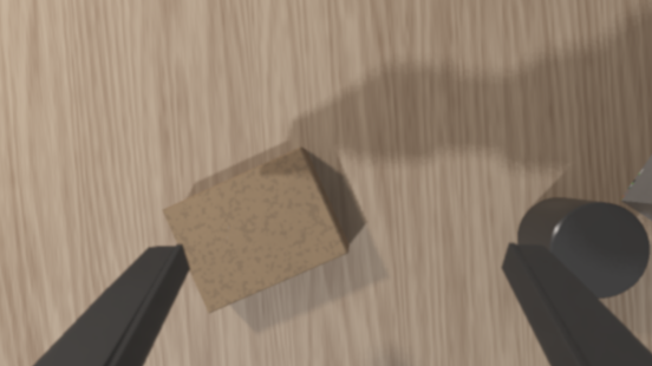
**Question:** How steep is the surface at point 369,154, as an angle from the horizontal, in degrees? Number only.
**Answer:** 0

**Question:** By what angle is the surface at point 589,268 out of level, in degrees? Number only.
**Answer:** 0

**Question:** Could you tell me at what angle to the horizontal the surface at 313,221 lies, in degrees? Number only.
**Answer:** 0

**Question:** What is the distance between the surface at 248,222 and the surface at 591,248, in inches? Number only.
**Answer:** 5.3

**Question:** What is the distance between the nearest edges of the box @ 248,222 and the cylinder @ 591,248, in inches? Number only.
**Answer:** 3.0

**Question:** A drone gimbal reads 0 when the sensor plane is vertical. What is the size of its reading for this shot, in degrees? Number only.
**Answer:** 85

